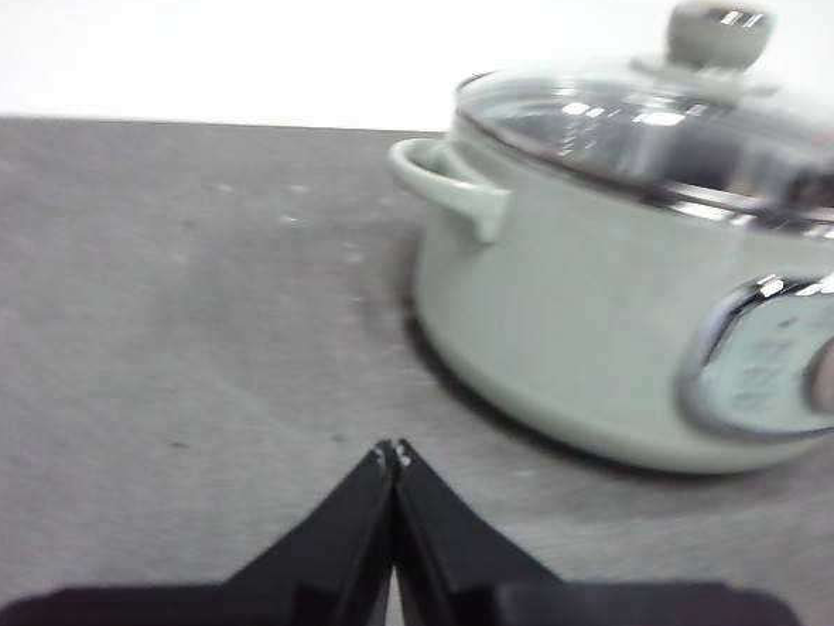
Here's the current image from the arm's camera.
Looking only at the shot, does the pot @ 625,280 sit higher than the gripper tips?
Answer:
Yes.
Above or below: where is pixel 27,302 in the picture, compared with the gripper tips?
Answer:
In the picture, pixel 27,302 is above the gripper tips.
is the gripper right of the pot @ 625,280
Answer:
no
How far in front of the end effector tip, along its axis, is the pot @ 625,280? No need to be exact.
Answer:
About 130 mm along the axis.
